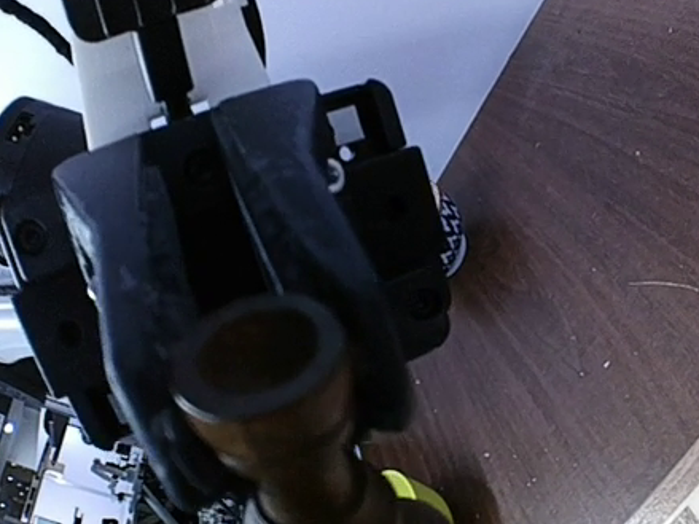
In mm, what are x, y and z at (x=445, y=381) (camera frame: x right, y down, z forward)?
(85, 108, 475)

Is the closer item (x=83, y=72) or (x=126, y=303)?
(x=126, y=303)

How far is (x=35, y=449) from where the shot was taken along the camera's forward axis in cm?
340.9

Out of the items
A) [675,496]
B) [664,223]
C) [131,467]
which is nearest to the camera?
[675,496]

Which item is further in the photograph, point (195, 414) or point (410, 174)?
point (410, 174)

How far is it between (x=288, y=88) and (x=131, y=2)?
40 millimetres

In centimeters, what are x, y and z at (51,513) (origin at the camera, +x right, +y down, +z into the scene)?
(-199.6, 160.9, 293.2)

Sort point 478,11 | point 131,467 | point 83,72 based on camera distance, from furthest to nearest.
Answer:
point 131,467, point 478,11, point 83,72

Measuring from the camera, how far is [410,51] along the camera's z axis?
61.1cm

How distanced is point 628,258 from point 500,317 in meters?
0.135

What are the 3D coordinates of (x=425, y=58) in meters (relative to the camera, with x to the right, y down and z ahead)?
(0.088, -0.246, 0.616)

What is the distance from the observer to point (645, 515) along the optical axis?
0.710 feet

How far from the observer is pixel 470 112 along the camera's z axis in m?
0.654

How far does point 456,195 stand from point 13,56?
0.544m

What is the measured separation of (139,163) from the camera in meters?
0.080

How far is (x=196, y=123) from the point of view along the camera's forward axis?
0.102 meters

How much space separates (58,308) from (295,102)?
0.070m

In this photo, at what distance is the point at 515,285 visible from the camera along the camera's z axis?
1.403 feet

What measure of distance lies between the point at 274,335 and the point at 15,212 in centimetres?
8.8

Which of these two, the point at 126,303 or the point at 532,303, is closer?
the point at 126,303

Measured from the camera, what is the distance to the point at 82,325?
11.2cm

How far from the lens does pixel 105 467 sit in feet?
10.807

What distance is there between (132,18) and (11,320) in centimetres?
27.5
